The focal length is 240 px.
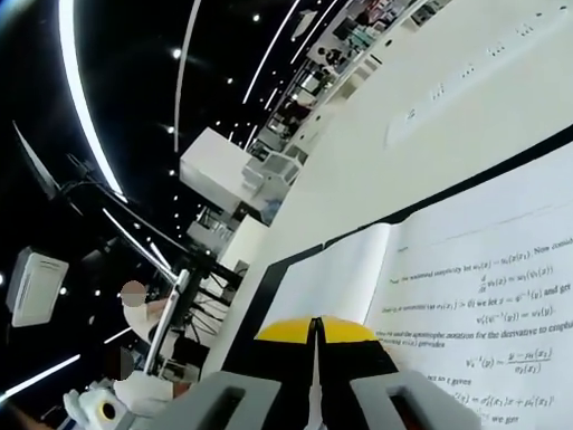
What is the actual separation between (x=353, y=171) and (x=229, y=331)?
1.147 ft

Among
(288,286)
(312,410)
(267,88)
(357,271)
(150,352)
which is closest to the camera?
(312,410)

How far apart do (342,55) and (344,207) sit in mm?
5439

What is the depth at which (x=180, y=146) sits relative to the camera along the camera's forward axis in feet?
14.056

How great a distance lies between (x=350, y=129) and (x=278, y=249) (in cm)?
28.8

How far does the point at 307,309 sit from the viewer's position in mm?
180

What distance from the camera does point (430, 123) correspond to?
0.172 metres

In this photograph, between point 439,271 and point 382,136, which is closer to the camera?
point 439,271

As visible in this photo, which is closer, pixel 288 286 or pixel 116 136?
pixel 288 286

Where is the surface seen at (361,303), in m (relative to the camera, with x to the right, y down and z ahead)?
(0.040, 0.049, 0.118)

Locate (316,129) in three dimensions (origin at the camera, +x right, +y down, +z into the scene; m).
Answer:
(0.321, -0.957, 2.485)

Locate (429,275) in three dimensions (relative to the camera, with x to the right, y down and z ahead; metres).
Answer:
(0.060, 0.026, 0.084)

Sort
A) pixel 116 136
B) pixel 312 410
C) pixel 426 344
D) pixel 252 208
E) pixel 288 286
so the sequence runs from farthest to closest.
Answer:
pixel 252 208, pixel 116 136, pixel 288 286, pixel 312 410, pixel 426 344

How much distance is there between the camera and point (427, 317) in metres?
0.073

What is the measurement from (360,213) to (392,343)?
0.460ft

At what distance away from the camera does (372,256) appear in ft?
0.441

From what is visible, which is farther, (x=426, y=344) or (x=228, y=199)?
(x=228, y=199)

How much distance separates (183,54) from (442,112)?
10.983 feet

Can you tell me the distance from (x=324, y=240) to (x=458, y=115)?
18.0 cm

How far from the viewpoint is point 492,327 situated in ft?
0.152

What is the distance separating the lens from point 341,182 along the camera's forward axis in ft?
1.020

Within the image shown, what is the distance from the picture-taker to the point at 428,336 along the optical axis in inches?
2.64

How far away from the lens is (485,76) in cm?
11.8
